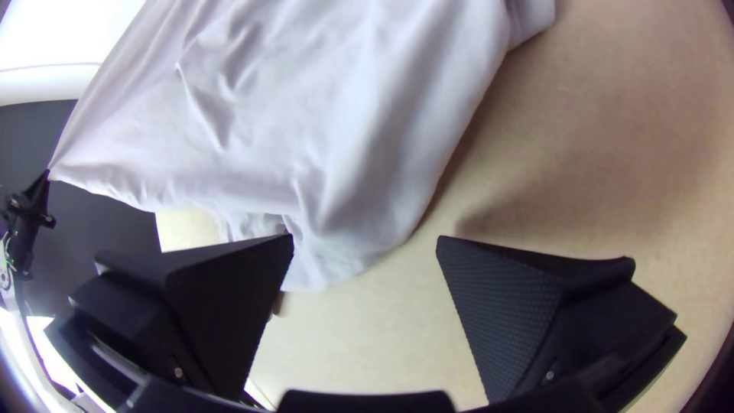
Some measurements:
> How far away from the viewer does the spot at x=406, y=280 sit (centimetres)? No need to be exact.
13 centimetres
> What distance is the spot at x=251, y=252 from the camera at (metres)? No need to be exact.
0.08 metres
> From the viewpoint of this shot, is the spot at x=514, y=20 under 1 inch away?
no
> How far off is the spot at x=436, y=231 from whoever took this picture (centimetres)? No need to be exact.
12 centimetres
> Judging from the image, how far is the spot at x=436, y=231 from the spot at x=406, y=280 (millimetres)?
34 millimetres
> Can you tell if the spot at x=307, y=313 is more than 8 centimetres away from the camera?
yes
